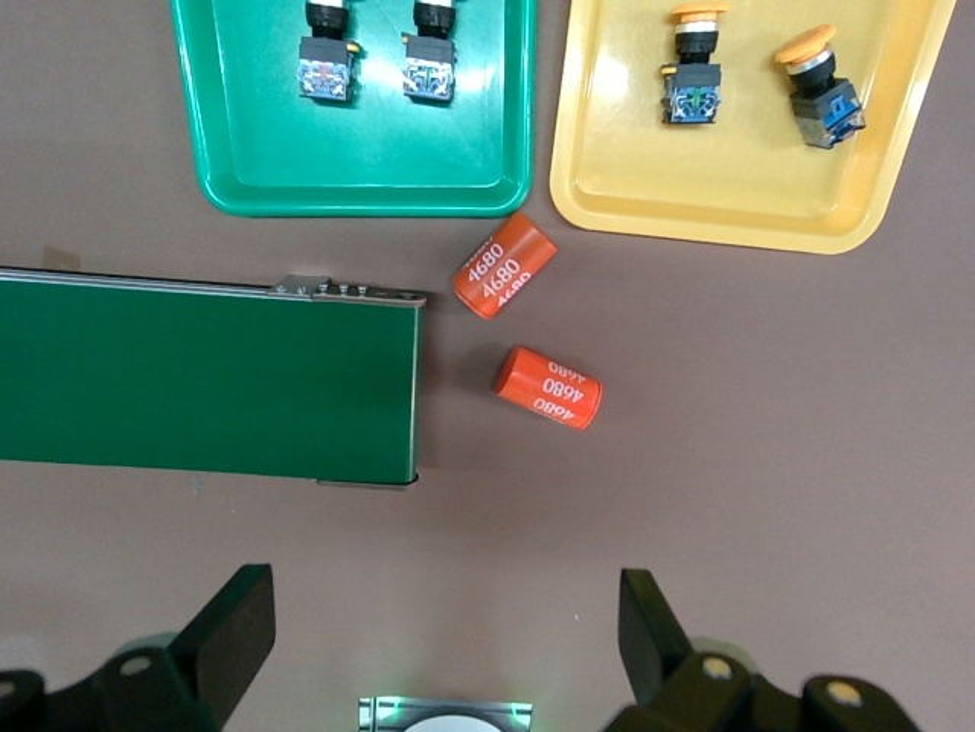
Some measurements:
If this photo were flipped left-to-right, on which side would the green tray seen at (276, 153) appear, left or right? right
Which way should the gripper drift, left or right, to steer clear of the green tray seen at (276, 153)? right
